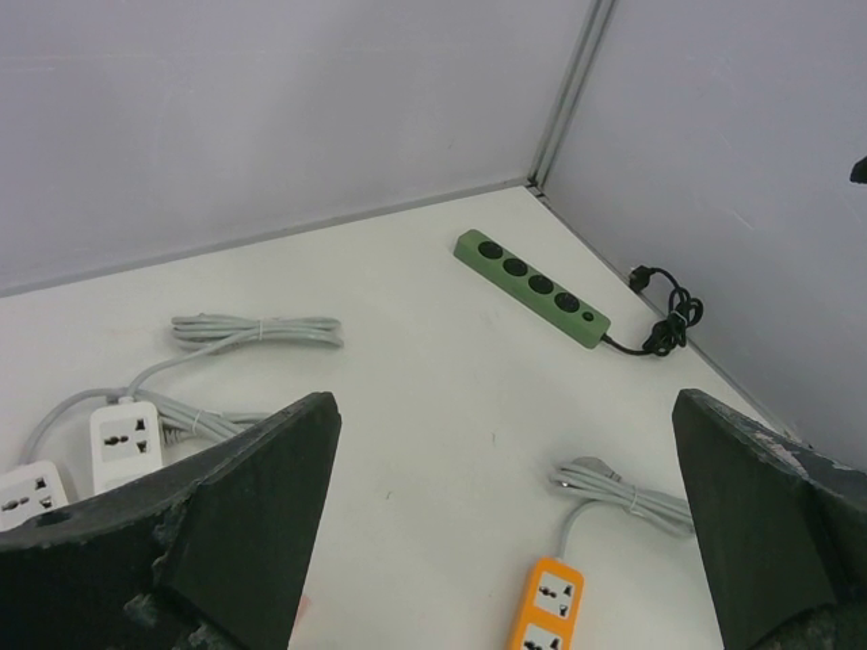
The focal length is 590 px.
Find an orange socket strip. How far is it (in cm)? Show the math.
Position in the image: (553, 592)
Edge pixels: (521, 601), (576, 617)
Apparent size = sqrt((576 - 521)^2 + (617 - 601)^2) = 57 px
Physical size ≈ 5.1 cm
Depth = focal length * physical size / apparent size = 590 * 5.1 / 57 = 52.8 cm
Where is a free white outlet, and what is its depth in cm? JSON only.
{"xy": [23, 493], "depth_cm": 46.3}
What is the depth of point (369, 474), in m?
0.591
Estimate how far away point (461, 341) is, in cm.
74.6
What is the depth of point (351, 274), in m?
0.771
